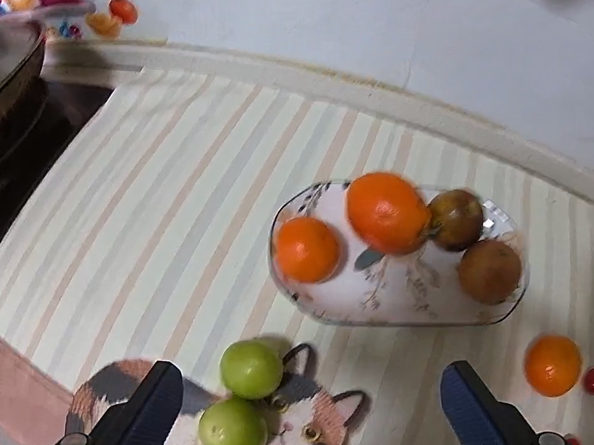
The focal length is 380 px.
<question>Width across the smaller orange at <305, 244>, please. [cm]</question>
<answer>Approx. 5.9 centimeters.</answer>
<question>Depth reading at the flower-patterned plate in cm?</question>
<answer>Approx. 37.0 centimeters.</answer>
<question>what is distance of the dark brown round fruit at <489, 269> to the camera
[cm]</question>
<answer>Approx. 32.1 centimeters.</answer>
